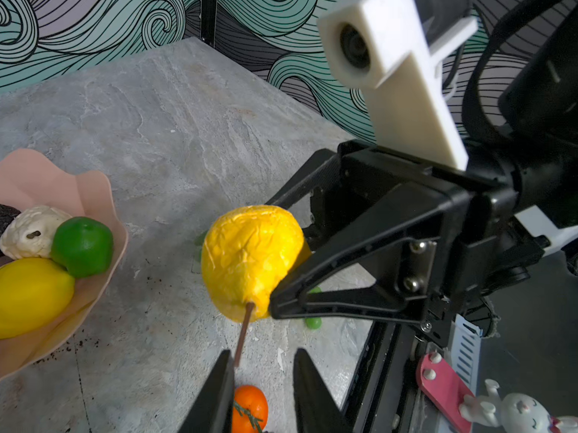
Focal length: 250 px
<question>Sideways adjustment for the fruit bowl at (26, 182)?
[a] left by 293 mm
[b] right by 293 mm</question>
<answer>[a]</answer>
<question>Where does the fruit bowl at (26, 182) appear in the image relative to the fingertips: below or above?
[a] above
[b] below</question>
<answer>[a]</answer>
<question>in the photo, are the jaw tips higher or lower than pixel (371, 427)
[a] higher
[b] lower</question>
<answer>[a]</answer>
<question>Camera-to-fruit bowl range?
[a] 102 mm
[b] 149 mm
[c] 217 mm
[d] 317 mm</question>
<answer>[d]</answer>
